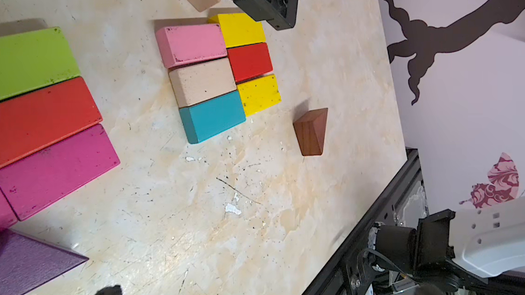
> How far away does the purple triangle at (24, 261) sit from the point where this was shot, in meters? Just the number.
0.154
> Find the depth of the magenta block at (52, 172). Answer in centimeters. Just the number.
17.9
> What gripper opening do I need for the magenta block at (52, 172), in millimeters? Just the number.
28
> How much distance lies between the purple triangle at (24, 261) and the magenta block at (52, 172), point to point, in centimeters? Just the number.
4.6
